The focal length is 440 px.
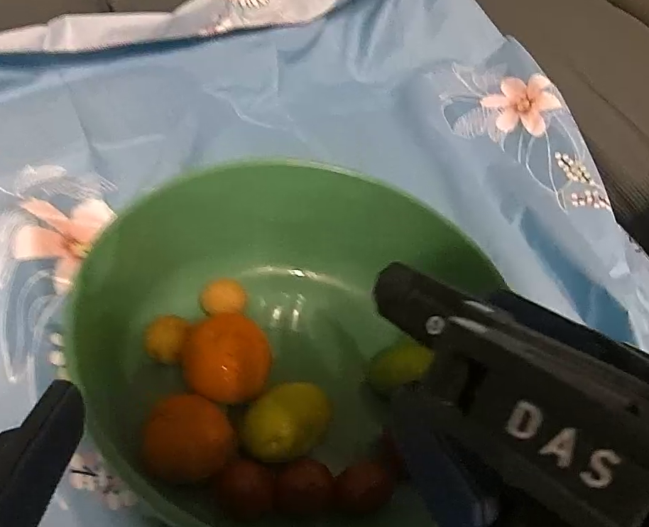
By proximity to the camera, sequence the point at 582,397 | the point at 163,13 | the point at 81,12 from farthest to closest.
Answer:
the point at 163,13 → the point at 81,12 → the point at 582,397

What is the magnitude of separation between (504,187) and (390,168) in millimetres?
144

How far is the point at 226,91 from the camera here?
39.4 cm

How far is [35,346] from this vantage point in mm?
188

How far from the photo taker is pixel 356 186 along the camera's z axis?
25.0cm

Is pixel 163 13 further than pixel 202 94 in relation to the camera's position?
Yes

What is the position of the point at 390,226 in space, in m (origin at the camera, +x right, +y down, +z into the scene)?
(0.039, -0.021, 0.255)

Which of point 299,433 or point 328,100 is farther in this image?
point 328,100

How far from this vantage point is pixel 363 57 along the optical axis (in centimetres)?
56.0

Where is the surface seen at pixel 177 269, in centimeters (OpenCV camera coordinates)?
(-8.1, 0.3, 23.2)

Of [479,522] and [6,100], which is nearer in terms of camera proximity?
[479,522]

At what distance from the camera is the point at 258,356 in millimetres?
200

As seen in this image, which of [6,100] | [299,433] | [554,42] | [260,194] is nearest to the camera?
[299,433]

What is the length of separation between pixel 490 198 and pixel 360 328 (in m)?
0.265

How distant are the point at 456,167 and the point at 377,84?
18.7 centimetres

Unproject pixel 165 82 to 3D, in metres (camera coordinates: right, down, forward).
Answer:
(-0.168, -0.201, 0.427)

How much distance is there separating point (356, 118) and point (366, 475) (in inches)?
15.71

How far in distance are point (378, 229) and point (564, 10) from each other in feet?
2.069

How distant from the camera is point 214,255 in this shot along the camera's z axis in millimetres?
247

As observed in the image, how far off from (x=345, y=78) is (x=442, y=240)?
38.5cm

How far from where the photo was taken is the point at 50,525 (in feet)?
0.467

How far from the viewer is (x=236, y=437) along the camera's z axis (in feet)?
0.609

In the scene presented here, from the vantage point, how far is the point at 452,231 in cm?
23.5
